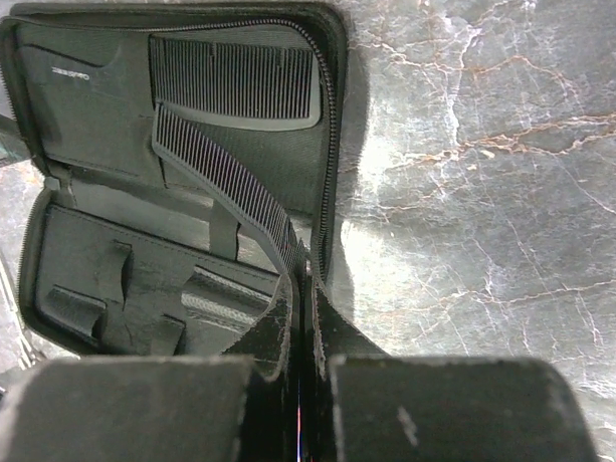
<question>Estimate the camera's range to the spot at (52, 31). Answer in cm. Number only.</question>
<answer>21.3</answer>
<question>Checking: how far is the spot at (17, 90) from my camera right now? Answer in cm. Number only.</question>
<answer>24.0</answer>
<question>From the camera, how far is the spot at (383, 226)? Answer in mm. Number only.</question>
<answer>173</answer>
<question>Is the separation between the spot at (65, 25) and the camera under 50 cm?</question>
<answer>Yes</answer>
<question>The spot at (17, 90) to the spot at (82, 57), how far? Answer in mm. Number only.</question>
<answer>65</answer>
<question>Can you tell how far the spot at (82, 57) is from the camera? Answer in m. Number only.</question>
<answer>0.210</answer>
